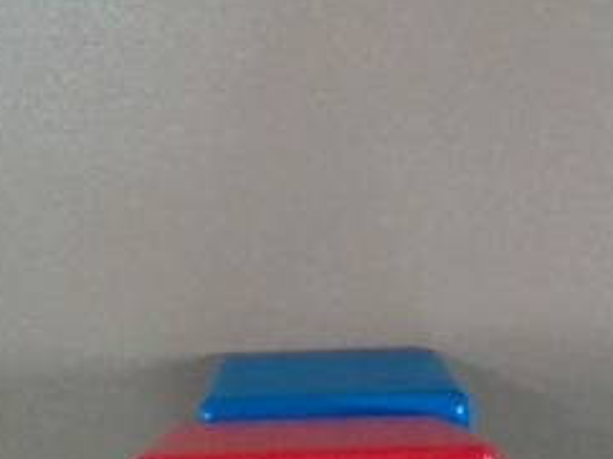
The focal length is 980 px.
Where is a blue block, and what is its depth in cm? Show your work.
Position in the image: (267, 381)
Opposite edges: (212, 383), (460, 388)
Size in the image = √((460 - 212)² + (388 - 383)²) = 248 px
Actual size ≈ 5.0 cm
Depth = focal length · actual size / size in the image = 980 · 5.0 / 248 = 19.8 cm
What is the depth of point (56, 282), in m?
0.219
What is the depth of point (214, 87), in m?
0.221
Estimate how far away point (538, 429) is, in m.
0.230
